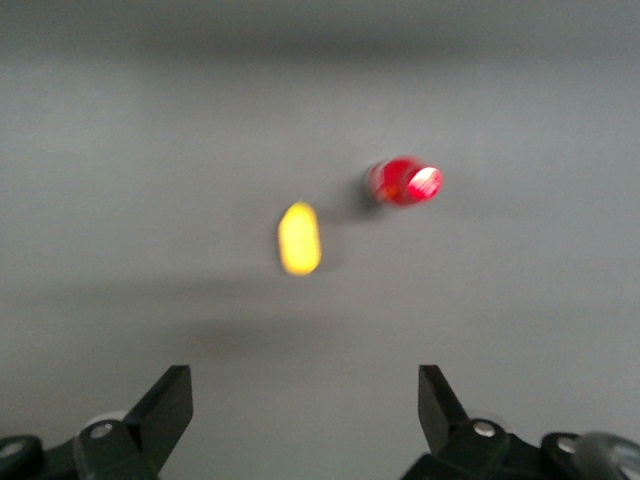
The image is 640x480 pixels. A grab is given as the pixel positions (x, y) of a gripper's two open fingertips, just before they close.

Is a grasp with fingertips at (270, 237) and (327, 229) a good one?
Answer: Yes

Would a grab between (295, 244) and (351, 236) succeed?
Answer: No

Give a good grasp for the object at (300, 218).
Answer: [[274, 238], [324, 235]]

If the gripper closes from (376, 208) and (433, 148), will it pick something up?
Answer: Yes

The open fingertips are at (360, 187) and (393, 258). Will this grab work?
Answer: No

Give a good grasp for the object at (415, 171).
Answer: [[389, 149], [427, 218]]

